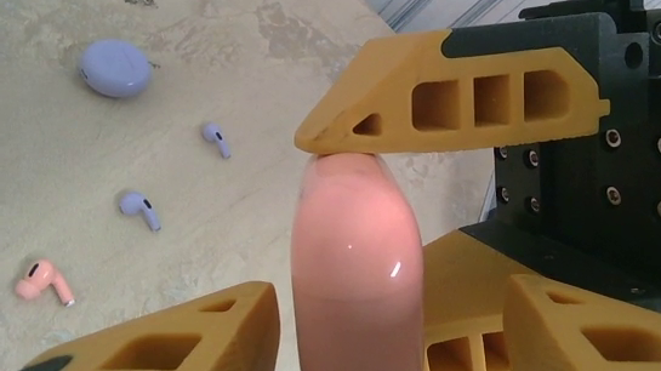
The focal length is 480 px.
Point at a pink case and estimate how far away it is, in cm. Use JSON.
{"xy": [358, 287], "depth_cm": 7.8}
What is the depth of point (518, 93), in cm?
10.1
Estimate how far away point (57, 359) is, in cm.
6.6
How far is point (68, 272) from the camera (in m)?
0.295
